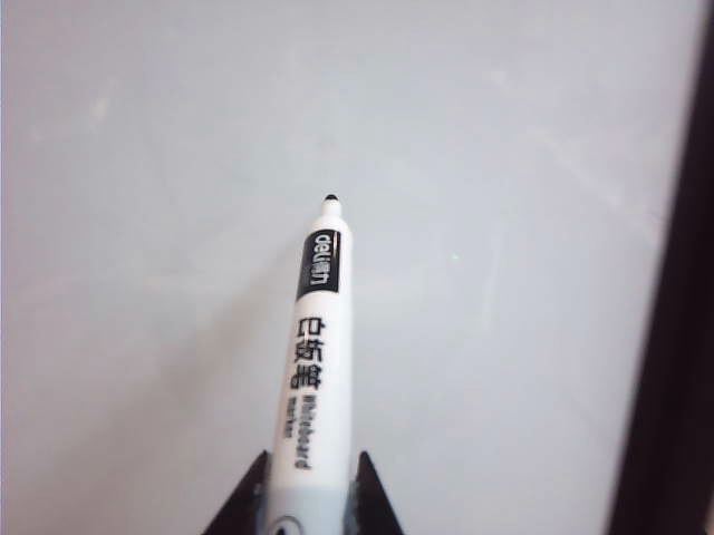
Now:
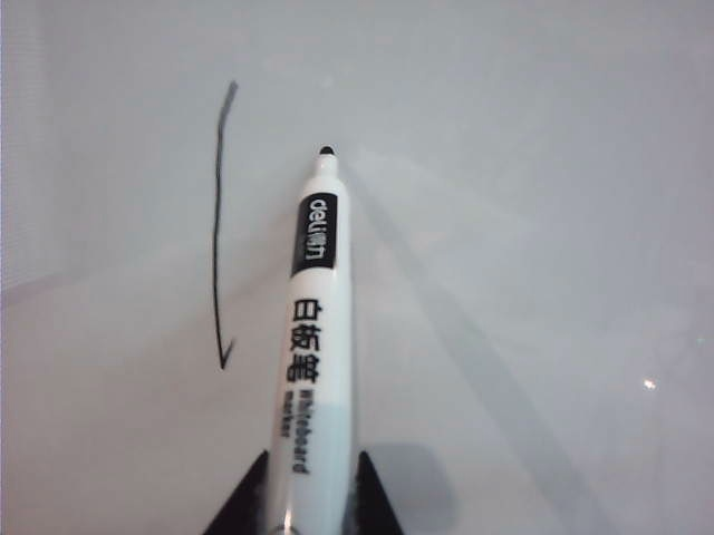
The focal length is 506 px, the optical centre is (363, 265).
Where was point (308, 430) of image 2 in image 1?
moved
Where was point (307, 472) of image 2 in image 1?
moved
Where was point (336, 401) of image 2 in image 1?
moved
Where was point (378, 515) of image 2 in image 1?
on the gripper
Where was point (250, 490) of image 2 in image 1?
on the gripper
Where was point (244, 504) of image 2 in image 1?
on the gripper
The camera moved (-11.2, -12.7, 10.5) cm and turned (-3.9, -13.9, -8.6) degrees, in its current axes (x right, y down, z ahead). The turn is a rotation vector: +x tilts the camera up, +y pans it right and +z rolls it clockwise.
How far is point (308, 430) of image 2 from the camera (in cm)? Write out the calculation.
Same point in image 1: it moved, so can't triangulate
Depth by eye ~ 9.4 cm
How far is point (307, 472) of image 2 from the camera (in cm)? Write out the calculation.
Same point in image 1: it moved, so can't triangulate
Depth by eye ~ 8.8 cm
